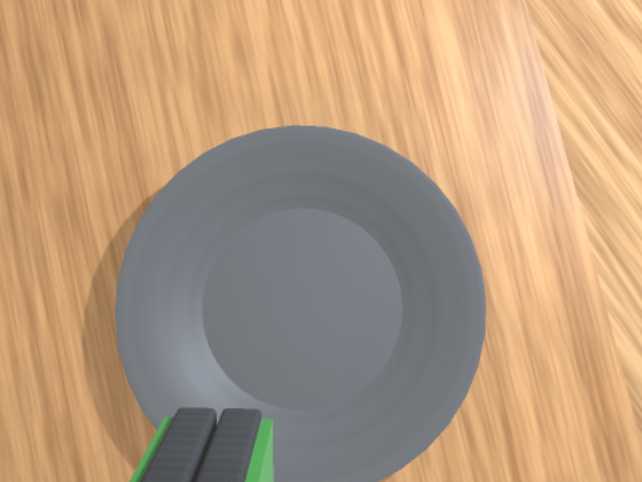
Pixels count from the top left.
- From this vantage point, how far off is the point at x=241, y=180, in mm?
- Roughly 367 millimeters from the viewpoint.
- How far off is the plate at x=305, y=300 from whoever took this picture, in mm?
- Maybe 369 millimeters.
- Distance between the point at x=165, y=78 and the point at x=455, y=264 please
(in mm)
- They're about 178 millimeters apart.
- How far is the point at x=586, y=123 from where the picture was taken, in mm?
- 376 millimeters, roughly.
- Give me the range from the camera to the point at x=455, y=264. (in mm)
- It's about 355 millimeters away.
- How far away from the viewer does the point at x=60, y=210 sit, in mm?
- That's 383 millimeters.
